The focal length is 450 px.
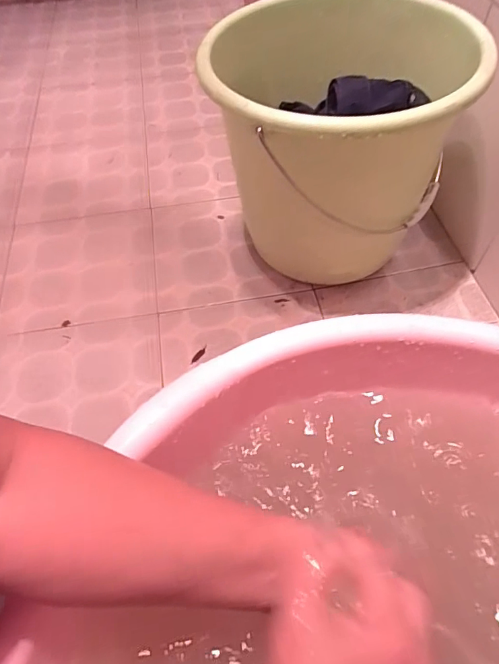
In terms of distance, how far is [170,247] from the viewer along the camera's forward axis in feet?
2.499

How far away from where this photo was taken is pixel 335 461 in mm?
408

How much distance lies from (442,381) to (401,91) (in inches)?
14.91

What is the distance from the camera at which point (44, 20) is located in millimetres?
1247

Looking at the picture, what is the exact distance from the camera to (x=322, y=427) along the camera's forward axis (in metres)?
0.427

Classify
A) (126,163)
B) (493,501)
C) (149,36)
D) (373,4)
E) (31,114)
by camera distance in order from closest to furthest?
(493,501), (373,4), (126,163), (31,114), (149,36)

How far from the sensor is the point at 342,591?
0.892 feet

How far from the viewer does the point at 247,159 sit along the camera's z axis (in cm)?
51.9

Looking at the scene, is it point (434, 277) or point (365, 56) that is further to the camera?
point (434, 277)

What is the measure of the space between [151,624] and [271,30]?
27.49 inches

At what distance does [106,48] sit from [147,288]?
0.871 meters

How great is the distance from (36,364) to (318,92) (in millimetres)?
581

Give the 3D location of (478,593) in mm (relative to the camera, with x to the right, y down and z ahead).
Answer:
(173, 197, 344)

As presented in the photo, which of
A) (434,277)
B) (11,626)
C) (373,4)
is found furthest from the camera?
(434,277)

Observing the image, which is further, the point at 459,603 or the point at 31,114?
the point at 31,114

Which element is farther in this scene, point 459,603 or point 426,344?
point 426,344

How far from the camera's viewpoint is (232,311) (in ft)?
2.254

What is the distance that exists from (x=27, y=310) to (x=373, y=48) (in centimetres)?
63.4

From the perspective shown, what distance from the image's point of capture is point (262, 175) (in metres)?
0.526

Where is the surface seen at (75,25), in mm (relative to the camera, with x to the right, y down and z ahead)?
(-495, -873, 1248)

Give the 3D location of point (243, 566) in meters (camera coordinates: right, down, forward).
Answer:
(-0.004, 0.149, 0.288)

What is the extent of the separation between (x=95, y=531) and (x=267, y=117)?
1.281ft

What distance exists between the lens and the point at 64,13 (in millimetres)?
1279
